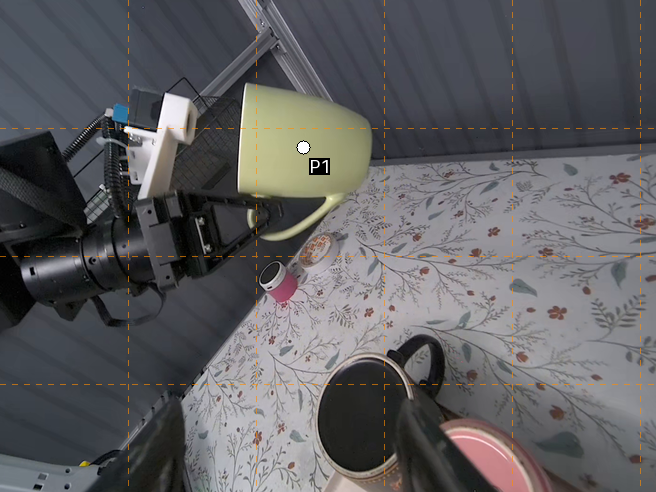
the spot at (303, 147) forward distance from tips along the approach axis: 18cm
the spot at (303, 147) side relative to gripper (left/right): Right
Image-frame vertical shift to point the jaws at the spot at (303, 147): Up
